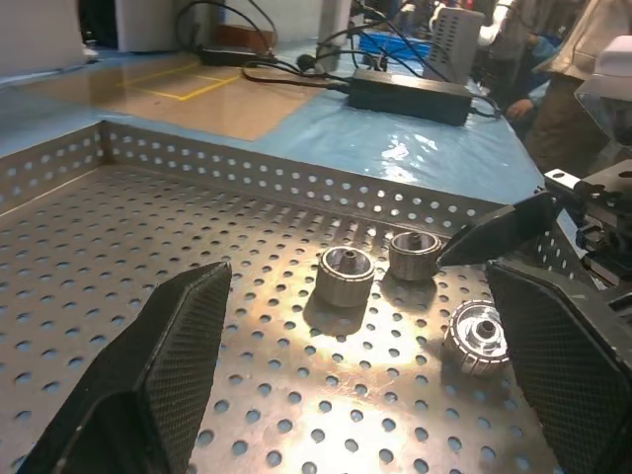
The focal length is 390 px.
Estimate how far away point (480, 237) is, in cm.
23.7
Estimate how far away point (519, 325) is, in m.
0.086
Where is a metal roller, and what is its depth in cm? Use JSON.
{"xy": [346, 276], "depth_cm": 22.5}
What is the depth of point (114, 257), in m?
0.246
